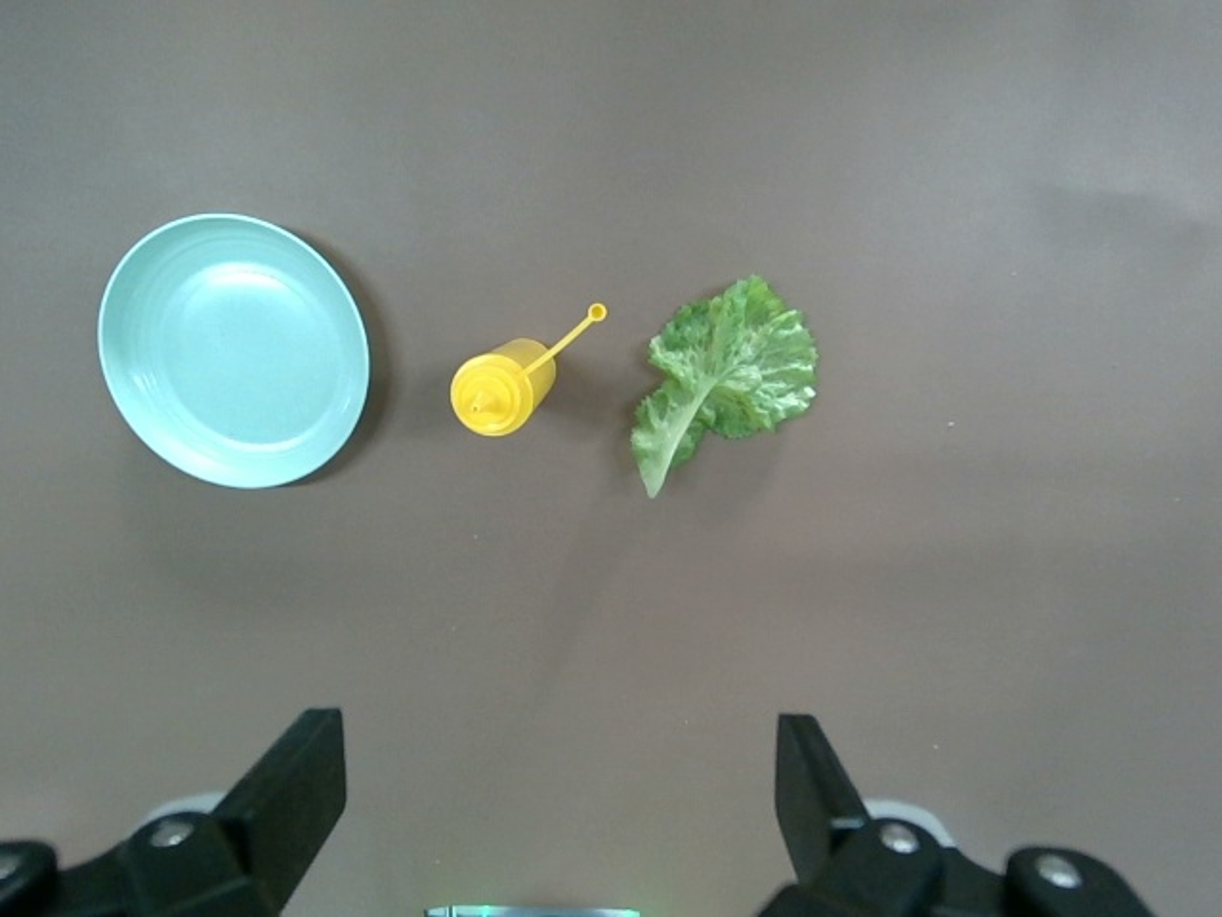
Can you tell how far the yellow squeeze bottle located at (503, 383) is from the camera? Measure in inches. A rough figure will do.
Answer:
16 inches
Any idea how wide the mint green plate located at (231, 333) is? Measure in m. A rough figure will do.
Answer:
0.20 meters
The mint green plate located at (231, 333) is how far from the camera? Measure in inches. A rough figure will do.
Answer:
22 inches
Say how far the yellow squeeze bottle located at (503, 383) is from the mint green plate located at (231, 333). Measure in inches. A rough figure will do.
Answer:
11 inches
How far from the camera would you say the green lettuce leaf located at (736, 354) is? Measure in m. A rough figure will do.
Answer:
0.54 meters
